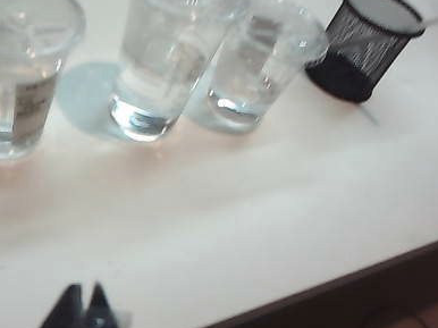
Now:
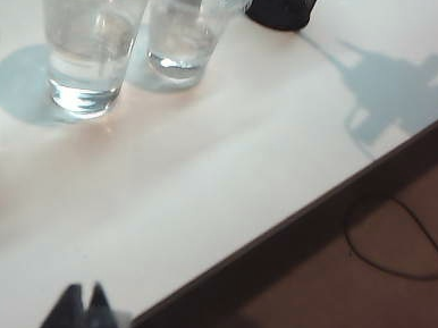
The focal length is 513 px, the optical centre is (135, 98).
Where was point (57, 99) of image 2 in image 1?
[115, 115]
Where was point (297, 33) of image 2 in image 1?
[358, 105]
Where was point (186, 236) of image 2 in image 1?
[222, 274]
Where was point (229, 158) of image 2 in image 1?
[275, 208]
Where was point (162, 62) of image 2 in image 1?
[220, 103]
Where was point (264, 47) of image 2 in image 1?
[323, 110]
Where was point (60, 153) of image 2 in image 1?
[110, 165]
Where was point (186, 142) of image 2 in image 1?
[234, 183]
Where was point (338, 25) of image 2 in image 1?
[400, 106]
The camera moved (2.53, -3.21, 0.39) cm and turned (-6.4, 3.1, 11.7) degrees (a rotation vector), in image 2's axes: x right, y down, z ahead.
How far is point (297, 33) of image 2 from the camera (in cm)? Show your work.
In image 1: (358, 105)
Lens distortion: small
Corrected for the turn = (358, 105) rotated by (6.4, -3.1, -11.7) degrees = (319, 6)
Disparity in y = 6 - 33 = -27 px
Pixels from centre = 6 - 98 = -92 px
Depth = (focal length * move down - pixels from centre * move ahead) / disparity = (513 * (-3.21) - (-92) * 0.39) / (-27) = (-1646.73 - (-35.88)) / (-27) = -1610.85 / (-27) = 59.7 cm
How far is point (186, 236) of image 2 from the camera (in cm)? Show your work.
In image 1: (222, 274)
Lens distortion: small
Corrected for the turn = (222, 274) rotated by (6.4, -3.1, -11.7) degrees = (219, 194)
Disparity in y = 194 - 236 = -42 px
Pixels from centre = 194 - 98 = 96 px
Depth = (focal length * move down - pixels from centre * move ahead) / disparity = (513 * (-3.21) - 96 * 0.39) / (-42) = (-1646.73 - 37.44) / (-42) = -1684.17 / (-42) = 40.1 cm
